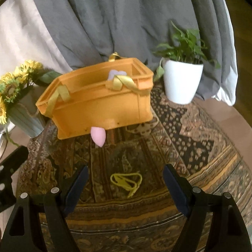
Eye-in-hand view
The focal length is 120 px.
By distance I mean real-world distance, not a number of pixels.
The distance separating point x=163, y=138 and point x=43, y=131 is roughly 41.6 centimetres.
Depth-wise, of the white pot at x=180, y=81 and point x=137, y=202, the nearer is point x=137, y=202.
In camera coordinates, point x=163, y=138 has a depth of 29.2 centimetres.
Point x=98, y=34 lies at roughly 31.4 centimetres from the camera.
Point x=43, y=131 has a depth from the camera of 37.3 centimetres.
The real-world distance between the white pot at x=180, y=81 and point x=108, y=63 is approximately 24.3 centimetres.
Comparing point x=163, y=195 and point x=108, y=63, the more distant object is point x=108, y=63.
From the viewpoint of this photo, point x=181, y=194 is 6.6 centimetres away.
